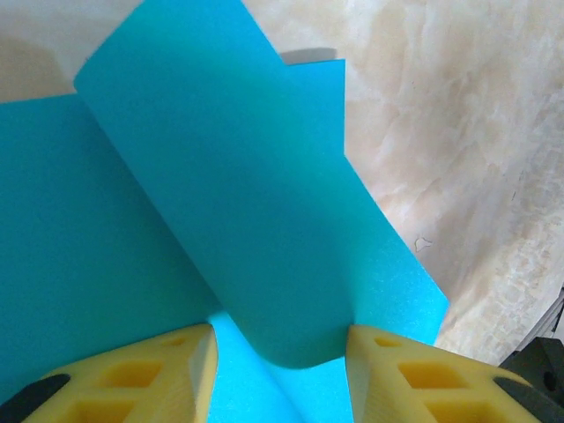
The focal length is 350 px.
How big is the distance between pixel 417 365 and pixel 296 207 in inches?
1.62

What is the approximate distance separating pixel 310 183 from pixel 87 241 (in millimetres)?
45

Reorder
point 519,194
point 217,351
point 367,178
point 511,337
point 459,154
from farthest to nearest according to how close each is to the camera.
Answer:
point 511,337 → point 519,194 → point 459,154 → point 367,178 → point 217,351

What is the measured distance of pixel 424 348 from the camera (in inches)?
2.95

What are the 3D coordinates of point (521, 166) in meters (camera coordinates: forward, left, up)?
(0.217, -0.155, 0.030)

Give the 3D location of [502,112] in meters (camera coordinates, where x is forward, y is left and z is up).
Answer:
(0.174, -0.115, 0.052)

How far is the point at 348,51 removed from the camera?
0.095m

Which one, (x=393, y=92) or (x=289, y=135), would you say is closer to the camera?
(x=289, y=135)

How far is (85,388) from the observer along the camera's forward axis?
0.060 meters

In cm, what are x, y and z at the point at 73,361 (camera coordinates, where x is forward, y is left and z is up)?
(6.8, 4.0, -2.9)

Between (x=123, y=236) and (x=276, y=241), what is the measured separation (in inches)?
1.21

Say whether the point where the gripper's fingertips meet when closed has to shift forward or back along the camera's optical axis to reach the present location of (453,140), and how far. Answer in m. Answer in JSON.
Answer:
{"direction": "forward", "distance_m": 0.055}

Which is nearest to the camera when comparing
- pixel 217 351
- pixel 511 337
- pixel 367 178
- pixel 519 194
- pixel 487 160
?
pixel 217 351

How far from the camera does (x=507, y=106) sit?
176 mm

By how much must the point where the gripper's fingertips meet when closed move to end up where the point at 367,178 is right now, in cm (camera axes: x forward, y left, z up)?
(2.4, -3.0, 4.6)

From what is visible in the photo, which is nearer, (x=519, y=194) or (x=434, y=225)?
(x=434, y=225)

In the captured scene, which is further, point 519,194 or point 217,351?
point 519,194

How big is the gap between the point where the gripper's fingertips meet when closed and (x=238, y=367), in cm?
1.4

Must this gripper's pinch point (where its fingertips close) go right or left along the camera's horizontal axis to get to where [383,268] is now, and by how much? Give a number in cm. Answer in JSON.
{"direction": "right", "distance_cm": 2.7}

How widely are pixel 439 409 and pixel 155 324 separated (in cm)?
5.8

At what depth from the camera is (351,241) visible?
0.274 ft

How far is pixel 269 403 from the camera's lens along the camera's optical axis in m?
0.105

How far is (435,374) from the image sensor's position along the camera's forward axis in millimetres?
71

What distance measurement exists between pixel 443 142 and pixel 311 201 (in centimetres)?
9.6

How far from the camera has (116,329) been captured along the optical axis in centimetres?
7.2

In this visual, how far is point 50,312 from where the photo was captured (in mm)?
64

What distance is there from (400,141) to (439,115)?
0.026 meters
